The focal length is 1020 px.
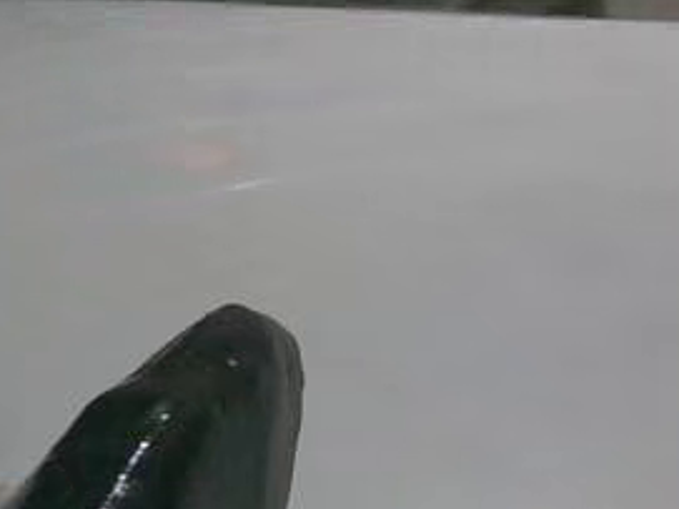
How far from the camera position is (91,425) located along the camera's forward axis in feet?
0.251

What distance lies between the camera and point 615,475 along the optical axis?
27.2cm

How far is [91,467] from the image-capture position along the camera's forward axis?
7.2 centimetres

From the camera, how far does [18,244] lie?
18.09 inches

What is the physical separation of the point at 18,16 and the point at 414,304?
71.7 centimetres

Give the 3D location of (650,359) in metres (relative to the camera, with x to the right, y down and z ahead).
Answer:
(0.103, 0.035, 0.329)

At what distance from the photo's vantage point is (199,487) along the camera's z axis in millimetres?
74

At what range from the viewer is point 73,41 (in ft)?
3.021

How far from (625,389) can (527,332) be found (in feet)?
0.165

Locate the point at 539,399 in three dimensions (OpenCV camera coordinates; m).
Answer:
(0.062, 0.045, 0.313)

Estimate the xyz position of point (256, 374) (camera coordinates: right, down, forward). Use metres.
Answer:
(-0.007, 0.010, 0.090)

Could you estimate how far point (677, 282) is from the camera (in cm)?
37.9

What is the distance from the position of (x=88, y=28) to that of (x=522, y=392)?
0.722 meters

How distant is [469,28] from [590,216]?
476 millimetres

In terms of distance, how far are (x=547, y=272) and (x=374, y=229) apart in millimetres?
86

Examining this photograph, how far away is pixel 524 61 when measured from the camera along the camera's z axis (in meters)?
0.816

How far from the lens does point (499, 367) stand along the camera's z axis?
33.4cm
